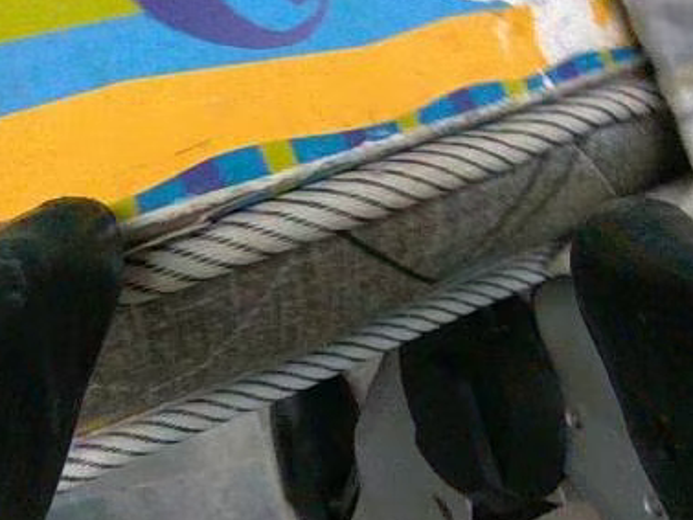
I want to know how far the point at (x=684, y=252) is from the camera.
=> About 8.1 cm.
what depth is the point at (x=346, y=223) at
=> The camera is 12.5 cm from the point at (x=346, y=223).
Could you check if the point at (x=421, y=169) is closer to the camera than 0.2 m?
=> Yes
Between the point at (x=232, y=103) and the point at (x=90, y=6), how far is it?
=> My estimate is 2.6 cm.
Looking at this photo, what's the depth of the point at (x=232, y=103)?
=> 11.7 cm or so.
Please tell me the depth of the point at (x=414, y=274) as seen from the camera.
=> The depth is 15.4 cm.
